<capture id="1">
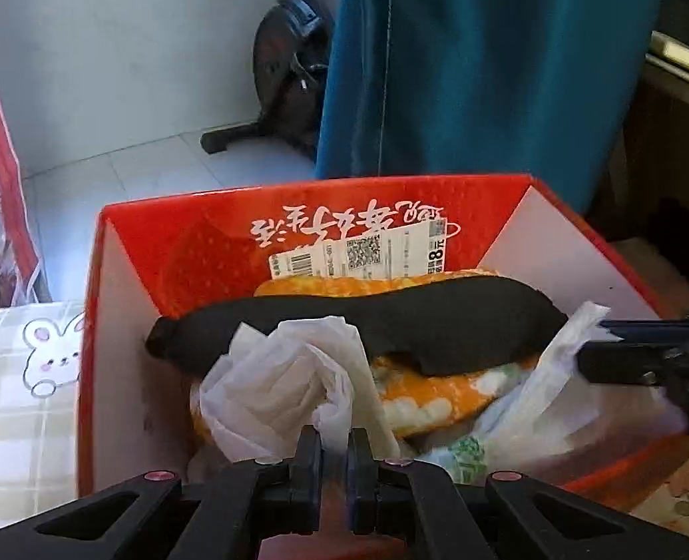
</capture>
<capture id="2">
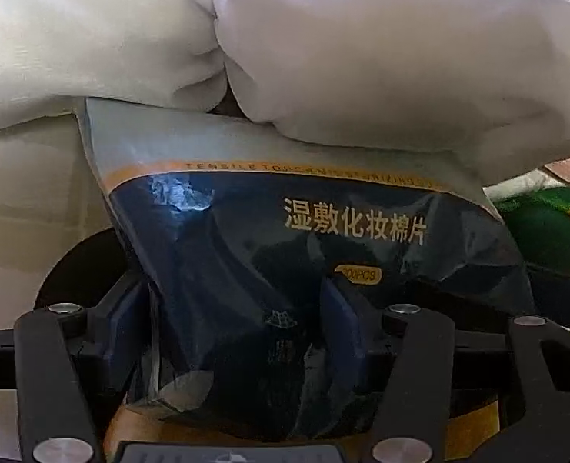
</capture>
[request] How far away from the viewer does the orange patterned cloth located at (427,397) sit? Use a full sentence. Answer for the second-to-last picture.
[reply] Relative to the camera, the orange patterned cloth located at (427,397) sits at a depth of 220 millimetres.
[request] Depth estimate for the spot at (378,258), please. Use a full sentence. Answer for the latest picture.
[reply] The distance between the lens and the spot at (378,258) is 163 millimetres.
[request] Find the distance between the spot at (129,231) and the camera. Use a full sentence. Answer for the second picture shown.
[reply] In camera coordinates, the spot at (129,231) has a depth of 141 millimetres.
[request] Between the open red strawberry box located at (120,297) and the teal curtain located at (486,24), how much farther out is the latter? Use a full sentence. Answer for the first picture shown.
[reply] The teal curtain located at (486,24) sits deeper in the scene than the open red strawberry box located at (120,297), by 97 millimetres.
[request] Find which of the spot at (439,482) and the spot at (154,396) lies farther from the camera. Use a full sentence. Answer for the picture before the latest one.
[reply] Between the spot at (439,482) and the spot at (154,396), the object deeper in the scene is the spot at (154,396).
